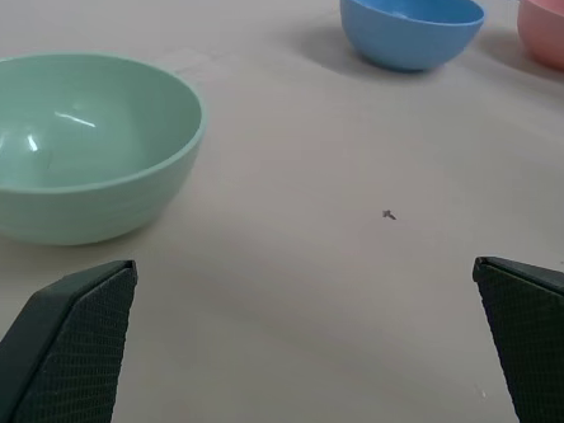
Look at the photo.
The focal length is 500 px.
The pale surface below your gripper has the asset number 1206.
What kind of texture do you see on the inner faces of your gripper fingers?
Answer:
Fine, closely spaced ridges
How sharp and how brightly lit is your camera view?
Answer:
The view is a little soft, with fairly dim, even light and gentle shadows.
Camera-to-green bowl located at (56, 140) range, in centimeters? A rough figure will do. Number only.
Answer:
29
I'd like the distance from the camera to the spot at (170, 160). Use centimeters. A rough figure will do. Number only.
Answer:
21
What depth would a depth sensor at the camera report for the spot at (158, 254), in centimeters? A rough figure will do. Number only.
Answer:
24
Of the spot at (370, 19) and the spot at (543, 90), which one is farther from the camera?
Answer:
spot at (543, 90)
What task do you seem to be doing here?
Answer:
I seem to be getting ready to handle or stack coloured bowls, though my gripper is still open and empty.
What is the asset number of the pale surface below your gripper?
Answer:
The asset number of the pale surface is 1206.
